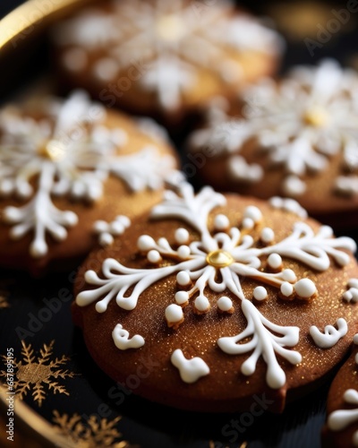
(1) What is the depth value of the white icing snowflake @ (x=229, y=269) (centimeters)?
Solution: 21.2 centimeters
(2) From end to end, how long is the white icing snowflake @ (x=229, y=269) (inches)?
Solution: 2.2 inches
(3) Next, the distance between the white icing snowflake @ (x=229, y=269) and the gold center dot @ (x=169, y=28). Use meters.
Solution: 0.105 meters
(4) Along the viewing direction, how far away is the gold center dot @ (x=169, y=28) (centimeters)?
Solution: 29.1 centimeters
